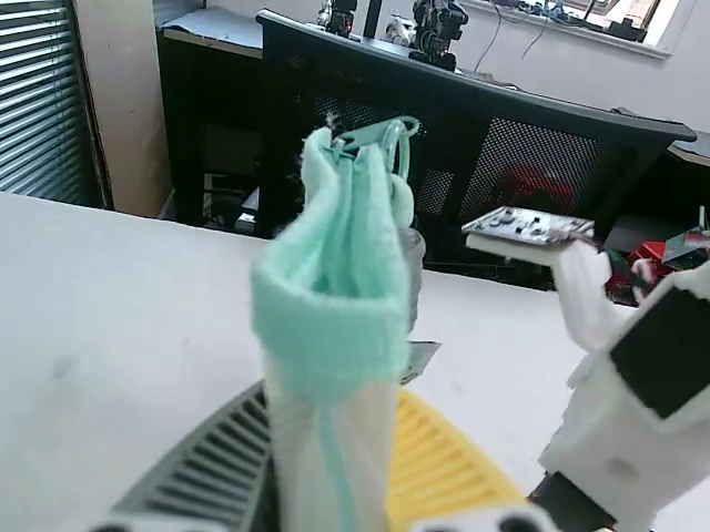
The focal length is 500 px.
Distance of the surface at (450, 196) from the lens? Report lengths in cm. 67.0 cm.
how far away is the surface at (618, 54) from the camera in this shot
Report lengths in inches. It's about 79.4 in away.
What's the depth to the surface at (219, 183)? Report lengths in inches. 67.8 in or so.
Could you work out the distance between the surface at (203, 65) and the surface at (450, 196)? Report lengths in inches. Close to 45.4 in.
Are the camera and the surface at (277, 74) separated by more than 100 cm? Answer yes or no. no
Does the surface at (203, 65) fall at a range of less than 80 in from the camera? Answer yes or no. yes
